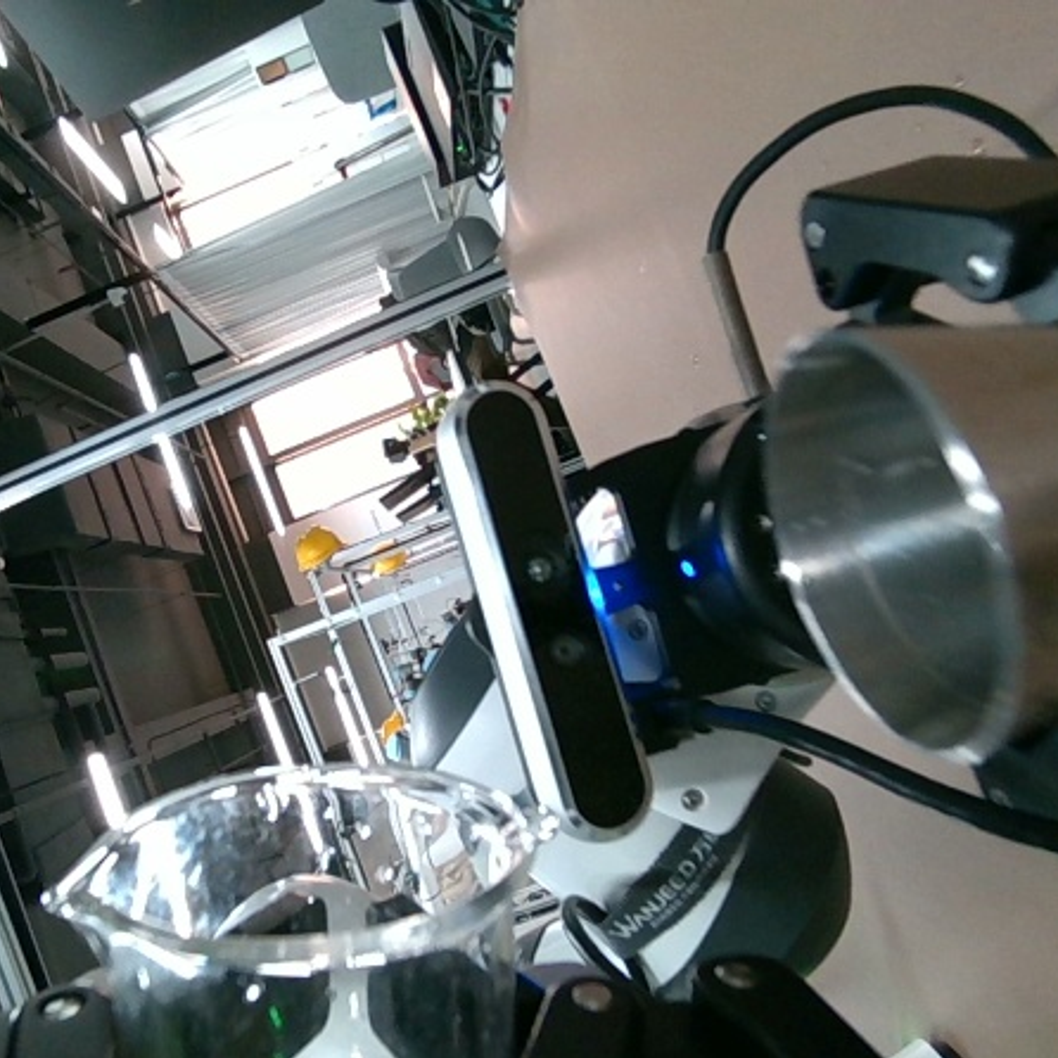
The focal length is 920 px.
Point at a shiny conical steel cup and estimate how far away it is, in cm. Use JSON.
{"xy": [969, 475], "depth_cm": 11.4}
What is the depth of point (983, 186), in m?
0.143
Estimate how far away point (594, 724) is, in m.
0.220
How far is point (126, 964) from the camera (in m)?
0.104
